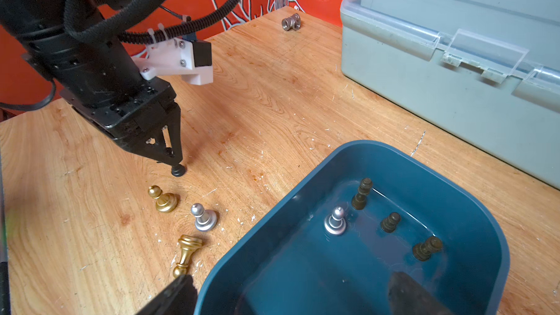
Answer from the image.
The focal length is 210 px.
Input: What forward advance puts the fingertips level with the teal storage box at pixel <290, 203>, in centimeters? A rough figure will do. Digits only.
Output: 10
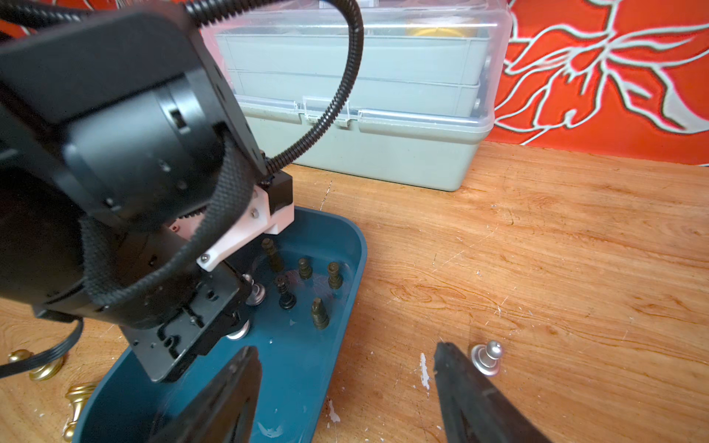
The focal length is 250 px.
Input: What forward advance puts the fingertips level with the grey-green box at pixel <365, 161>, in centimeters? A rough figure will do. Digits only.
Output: 33
